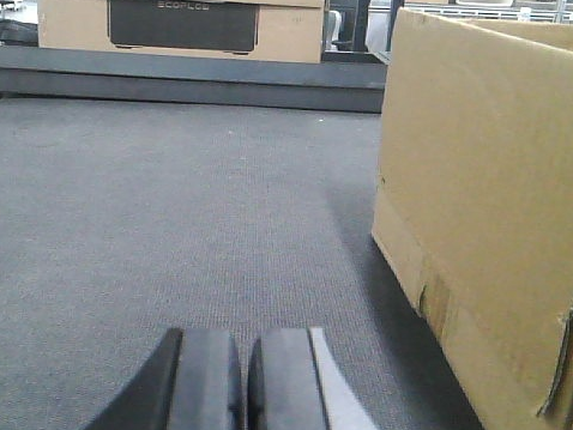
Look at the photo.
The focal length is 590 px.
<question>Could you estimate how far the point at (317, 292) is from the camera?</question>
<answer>The range from the camera to the point at (317, 292) is 44.6 cm.</answer>
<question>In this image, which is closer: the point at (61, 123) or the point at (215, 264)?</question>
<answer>Comparing the point at (61, 123) and the point at (215, 264), the smaller distance from the camera belongs to the point at (215, 264).</answer>
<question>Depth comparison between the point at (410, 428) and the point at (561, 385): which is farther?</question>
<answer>Of the pair the point at (410, 428) and the point at (561, 385), the one farther out is the point at (410, 428).</answer>
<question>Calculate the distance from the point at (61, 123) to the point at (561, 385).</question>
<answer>The vector from the point at (61, 123) to the point at (561, 385) has a length of 73.6 cm.</answer>
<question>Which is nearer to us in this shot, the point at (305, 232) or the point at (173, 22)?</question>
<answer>Depth-wise, of the point at (305, 232) and the point at (173, 22), the nearer is the point at (305, 232).</answer>
